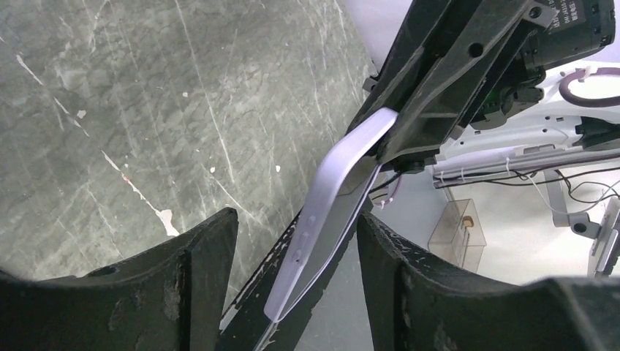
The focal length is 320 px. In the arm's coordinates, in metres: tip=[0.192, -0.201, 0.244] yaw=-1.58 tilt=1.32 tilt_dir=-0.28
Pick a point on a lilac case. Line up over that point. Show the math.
Lilac case: pixel (306, 259)
Spot straight below the gripper: (296, 214)
Offset right in the image ~ 0.013 m
Offset up in the image ~ -0.019 m
Image right, in the arm's axes = (cos(yaw), sin(yaw)) = (cos(-1.58), sin(-1.58)) = (-0.009, -1.000)
Image up, in the arm's axes = (-sin(yaw), cos(yaw)) = (1.000, -0.009)
Move = offset right * image right + offset up * image up = 0.013 * (-0.009, -1.000) + (-0.019) * (1.000, -0.009) = (-0.019, -0.013) m
Goal = tip + move = (0.192, -0.201) + (-0.019, -0.013) = (0.173, -0.214) m
Distance to move = sqrt((-0.019)**2 + (-0.013)**2) = 0.023 m
Lined up before the move (within 0.02 m)? 0.023 >= 0.02, so no
